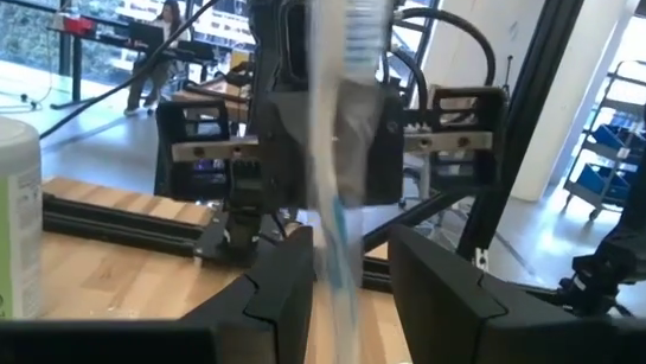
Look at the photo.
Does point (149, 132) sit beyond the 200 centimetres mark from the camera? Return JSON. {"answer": true}
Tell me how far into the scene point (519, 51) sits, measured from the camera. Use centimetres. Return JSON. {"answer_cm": 378}
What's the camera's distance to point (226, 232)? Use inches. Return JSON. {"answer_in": 24}
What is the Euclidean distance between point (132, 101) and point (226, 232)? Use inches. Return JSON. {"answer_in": 151}
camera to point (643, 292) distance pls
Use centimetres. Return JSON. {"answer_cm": 285}
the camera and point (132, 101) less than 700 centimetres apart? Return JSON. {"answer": true}
